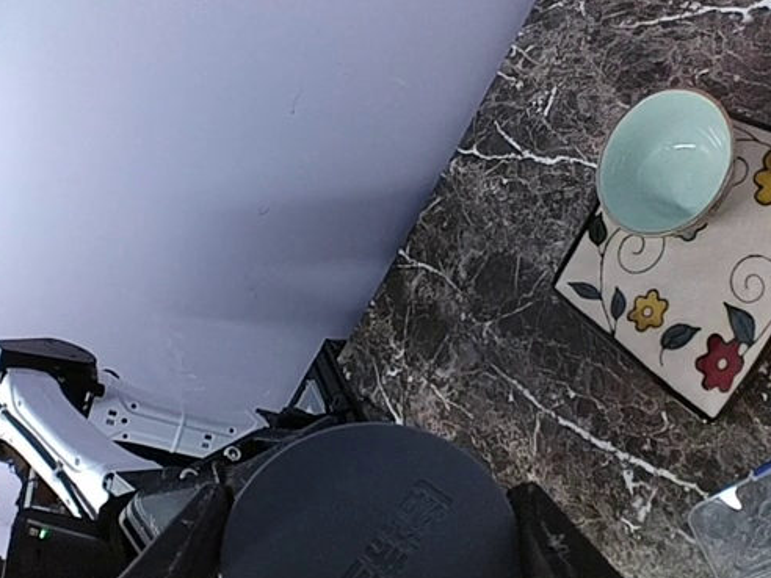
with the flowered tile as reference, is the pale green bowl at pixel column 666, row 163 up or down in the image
up
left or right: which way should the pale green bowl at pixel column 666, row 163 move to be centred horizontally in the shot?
left
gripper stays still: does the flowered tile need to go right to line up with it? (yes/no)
No.
